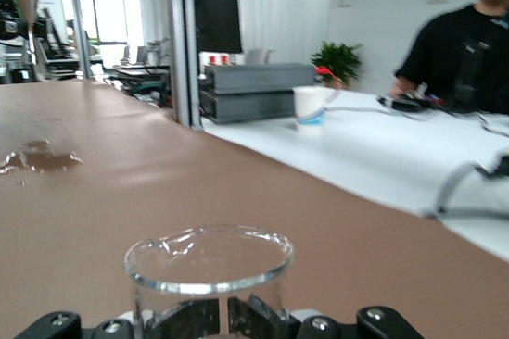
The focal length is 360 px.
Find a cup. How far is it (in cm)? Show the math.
Position in the image: (211, 319)
Edges: (134, 302), (281, 302)
Size in the image = 281 - 134 = 147 px
True size ≈ 4.5 cm
Depth = focal length · true size / size in the image = 360 · 4.5 / 147 = 11.0 cm
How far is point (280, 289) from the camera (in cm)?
11.8
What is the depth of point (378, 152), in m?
0.601
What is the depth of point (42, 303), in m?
0.247
